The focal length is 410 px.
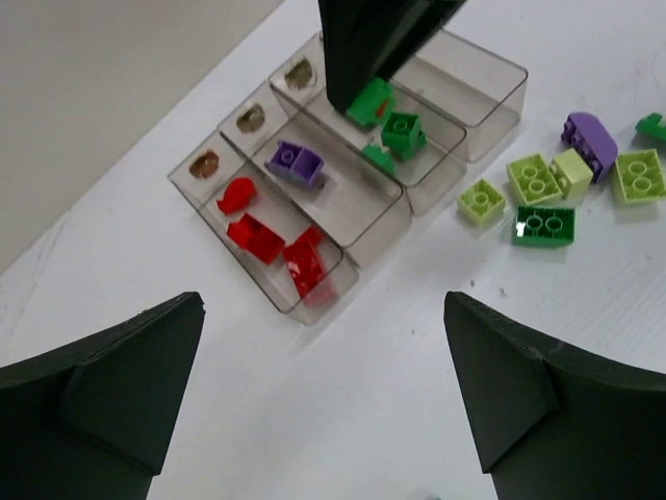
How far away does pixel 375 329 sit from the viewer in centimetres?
38.8

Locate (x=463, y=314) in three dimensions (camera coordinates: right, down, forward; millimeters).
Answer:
(40, 18, 128)

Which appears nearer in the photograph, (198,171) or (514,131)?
(514,131)

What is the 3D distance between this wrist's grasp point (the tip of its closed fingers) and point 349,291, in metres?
0.262

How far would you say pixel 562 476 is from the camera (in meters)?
0.075

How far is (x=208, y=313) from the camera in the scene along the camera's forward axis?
0.450m

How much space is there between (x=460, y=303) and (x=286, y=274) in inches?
12.58

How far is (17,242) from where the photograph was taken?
0.569 m

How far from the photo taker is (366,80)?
0.758ft

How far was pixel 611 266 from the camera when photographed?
345 millimetres

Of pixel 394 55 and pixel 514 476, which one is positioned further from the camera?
pixel 394 55

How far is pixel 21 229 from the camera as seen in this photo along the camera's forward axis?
1.845ft

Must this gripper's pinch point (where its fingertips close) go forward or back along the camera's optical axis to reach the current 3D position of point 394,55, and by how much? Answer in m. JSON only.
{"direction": "forward", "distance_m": 0.099}

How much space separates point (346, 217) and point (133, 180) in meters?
0.327

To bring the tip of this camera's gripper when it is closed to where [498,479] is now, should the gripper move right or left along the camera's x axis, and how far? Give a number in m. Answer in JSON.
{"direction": "right", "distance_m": 0.047}

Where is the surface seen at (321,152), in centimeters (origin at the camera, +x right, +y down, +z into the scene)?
(-1.8, -12.2, 48.4)

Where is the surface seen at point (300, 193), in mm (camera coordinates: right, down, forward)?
(-41, -72, 471)

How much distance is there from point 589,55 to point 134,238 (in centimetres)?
56.9

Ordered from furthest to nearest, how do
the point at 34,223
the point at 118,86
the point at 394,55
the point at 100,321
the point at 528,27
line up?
the point at 34,223 > the point at 118,86 > the point at 100,321 > the point at 528,27 > the point at 394,55

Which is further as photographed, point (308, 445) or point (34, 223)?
point (34, 223)

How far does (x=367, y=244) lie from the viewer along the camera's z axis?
0.380 metres

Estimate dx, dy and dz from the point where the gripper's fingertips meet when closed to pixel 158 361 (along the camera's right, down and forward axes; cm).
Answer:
(-4.5, 1.4, -3.4)

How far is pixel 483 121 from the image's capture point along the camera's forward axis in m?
0.368

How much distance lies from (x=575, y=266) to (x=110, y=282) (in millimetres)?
520

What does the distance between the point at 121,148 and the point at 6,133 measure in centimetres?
13.2

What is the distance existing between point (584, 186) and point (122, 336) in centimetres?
38.9

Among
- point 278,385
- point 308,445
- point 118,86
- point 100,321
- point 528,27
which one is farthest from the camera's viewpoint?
point 118,86
